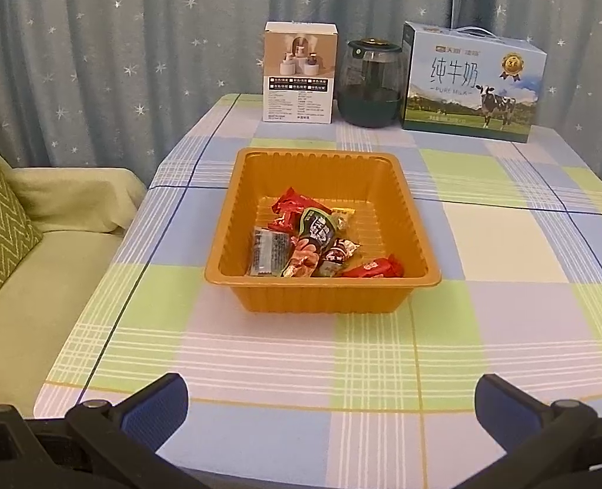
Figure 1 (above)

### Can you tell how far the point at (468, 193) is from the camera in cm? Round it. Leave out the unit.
65

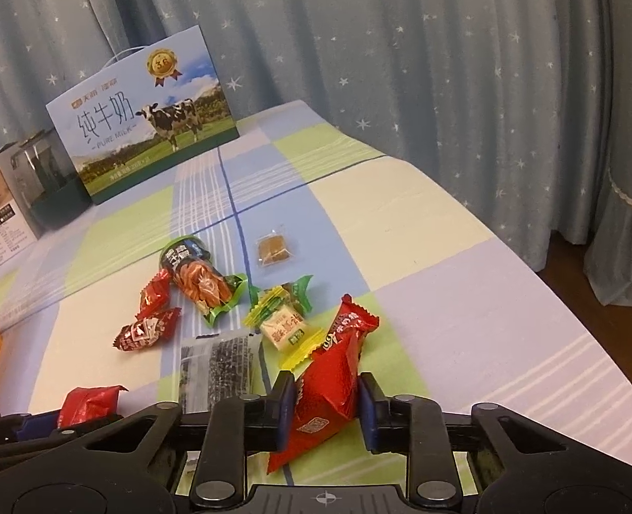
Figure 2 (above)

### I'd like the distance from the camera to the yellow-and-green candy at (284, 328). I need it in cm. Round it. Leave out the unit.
21

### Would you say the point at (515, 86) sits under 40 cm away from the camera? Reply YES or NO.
NO

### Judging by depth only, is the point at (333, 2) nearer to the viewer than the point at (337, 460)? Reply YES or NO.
NO

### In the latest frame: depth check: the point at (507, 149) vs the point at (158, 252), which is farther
point at (507, 149)

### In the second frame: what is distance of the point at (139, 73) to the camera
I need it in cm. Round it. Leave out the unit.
49

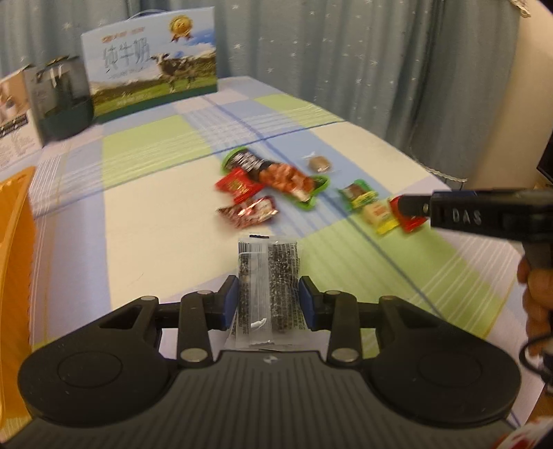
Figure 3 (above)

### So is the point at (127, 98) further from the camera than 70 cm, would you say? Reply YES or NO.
NO

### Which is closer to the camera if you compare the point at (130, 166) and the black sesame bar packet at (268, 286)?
black sesame bar packet at (268, 286)

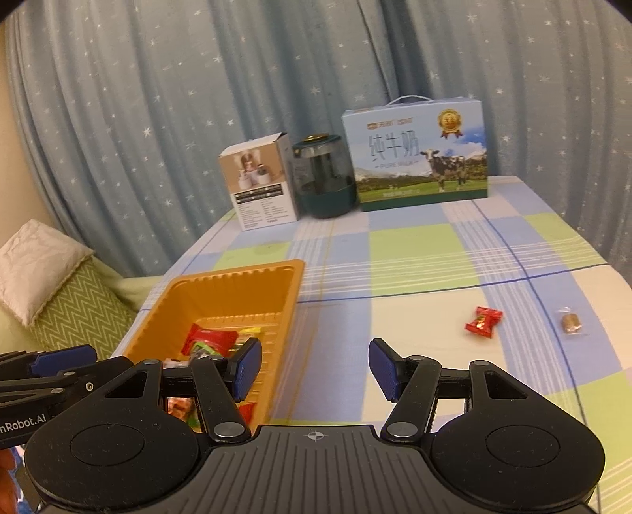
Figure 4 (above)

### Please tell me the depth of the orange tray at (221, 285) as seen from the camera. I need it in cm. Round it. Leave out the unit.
40

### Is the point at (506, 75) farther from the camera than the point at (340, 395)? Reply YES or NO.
YES

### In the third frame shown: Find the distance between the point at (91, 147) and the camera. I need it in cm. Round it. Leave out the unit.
35

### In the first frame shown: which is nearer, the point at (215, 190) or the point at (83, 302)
point at (215, 190)

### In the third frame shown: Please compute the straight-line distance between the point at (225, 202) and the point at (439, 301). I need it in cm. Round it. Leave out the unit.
22

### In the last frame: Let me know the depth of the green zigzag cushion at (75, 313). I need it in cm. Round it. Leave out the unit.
81

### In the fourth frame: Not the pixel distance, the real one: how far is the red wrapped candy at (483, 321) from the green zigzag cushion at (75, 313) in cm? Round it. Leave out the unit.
119

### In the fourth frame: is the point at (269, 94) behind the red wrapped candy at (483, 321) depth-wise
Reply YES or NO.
YES

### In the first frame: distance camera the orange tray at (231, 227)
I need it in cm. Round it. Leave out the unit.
46

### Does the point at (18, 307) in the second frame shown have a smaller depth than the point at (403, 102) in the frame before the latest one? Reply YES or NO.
YES

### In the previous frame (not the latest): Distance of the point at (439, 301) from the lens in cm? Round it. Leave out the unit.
17

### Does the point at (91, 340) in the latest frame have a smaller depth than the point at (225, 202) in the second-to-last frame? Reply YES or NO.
NO

